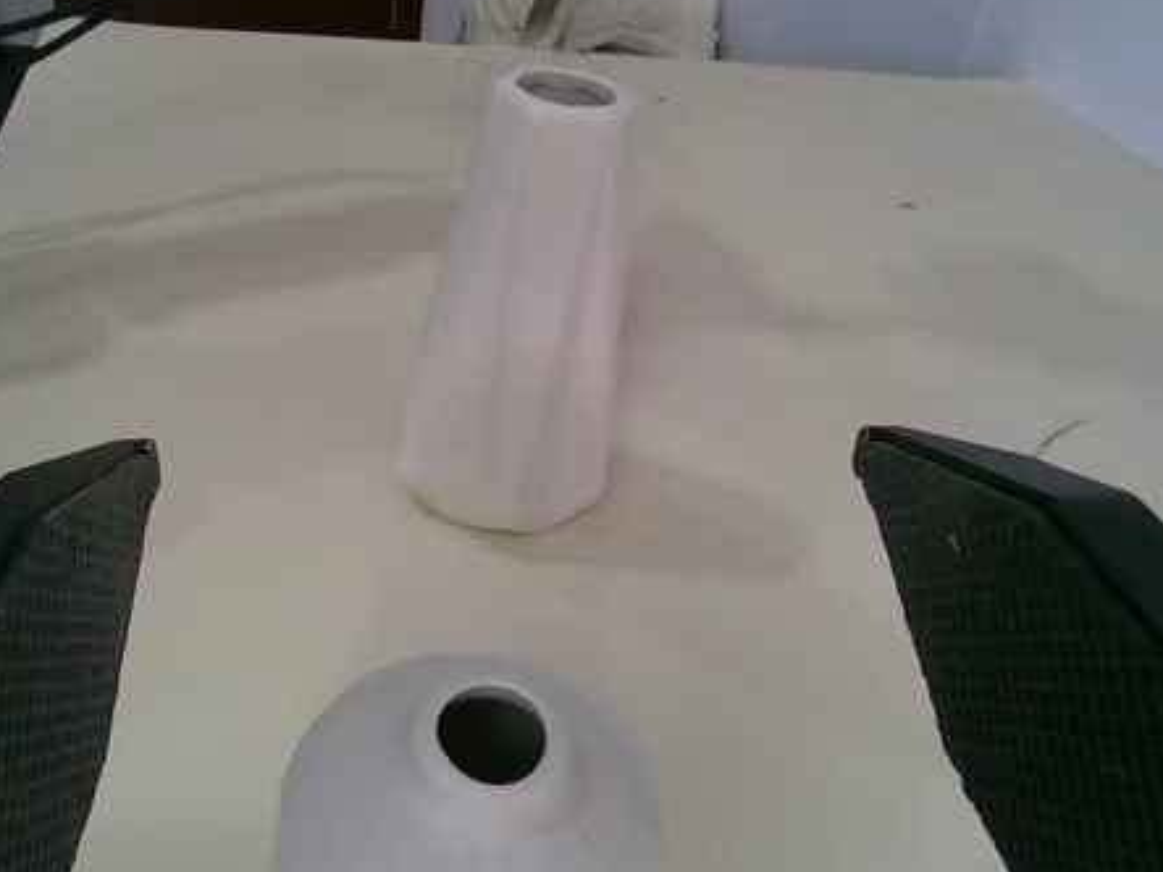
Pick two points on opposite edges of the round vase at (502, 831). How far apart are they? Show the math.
Physical size: about 6.4 cm
Endpoints: (279, 831), (657, 831)
Apparent size = 657 - 279 = 378 px
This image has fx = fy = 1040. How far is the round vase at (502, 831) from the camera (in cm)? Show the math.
Distance from the camera = focal length * physical size / apparent size = 1040 * 6.4 / 378 = 17.6 cm
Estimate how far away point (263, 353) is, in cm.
41.3
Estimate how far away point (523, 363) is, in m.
0.32
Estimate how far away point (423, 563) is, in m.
0.34
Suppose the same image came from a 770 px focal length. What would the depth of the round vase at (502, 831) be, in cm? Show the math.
Distance from the camera = focal length * physical size / apparent size = 770 * 6.4 / 378 = 13.0 cm
